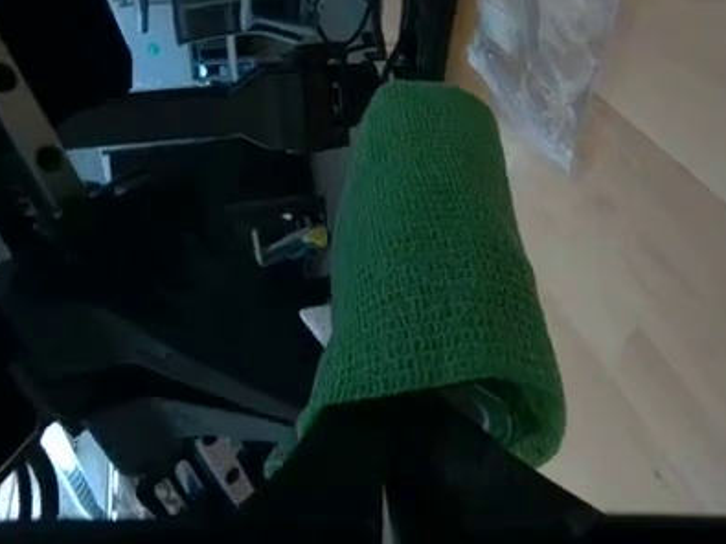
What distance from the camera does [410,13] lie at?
529 millimetres

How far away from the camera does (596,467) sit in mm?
386

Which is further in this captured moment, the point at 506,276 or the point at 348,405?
the point at 506,276

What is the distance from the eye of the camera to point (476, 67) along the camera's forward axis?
463mm

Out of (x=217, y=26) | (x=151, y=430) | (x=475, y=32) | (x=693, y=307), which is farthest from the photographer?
(x=217, y=26)

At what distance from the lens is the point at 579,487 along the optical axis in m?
0.41

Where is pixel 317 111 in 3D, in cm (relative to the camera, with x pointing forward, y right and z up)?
(51.1, -4.0, 13.7)

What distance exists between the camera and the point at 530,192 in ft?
1.38

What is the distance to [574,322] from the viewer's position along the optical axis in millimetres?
390

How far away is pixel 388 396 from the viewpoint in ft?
0.29

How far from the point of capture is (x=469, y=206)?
0.371 feet

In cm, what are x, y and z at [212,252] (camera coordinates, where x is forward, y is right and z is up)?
(14.5, -3.7, 0.5)

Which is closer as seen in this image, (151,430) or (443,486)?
(443,486)

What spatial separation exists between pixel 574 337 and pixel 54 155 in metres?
0.34

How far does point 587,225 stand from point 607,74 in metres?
0.09

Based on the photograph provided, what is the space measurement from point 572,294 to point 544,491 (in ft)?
1.13

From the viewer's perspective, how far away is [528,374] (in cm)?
9.5

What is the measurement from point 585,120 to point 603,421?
0.600ft

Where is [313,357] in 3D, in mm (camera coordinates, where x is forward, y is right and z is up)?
(121, -10, -18)

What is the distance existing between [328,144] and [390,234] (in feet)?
1.43

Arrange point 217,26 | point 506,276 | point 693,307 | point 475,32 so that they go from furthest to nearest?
point 217,26 > point 475,32 > point 693,307 > point 506,276

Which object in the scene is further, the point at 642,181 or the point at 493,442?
the point at 642,181
